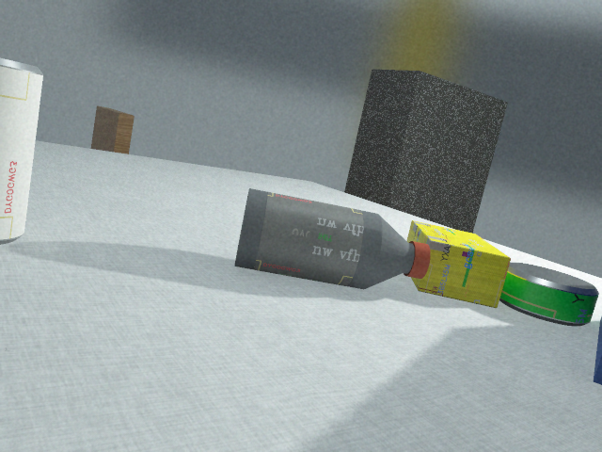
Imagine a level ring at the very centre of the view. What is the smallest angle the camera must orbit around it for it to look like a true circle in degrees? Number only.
80
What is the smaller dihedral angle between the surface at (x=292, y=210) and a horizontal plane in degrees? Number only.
40
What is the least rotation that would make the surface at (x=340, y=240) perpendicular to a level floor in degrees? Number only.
18
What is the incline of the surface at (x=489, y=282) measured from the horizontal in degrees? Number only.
90
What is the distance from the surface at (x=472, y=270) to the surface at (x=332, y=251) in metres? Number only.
0.144
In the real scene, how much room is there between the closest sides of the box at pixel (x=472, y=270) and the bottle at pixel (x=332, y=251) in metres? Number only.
0.012
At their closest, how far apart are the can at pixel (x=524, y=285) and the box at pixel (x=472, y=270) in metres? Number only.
0.008
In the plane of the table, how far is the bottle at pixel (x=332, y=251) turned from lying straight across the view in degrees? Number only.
5
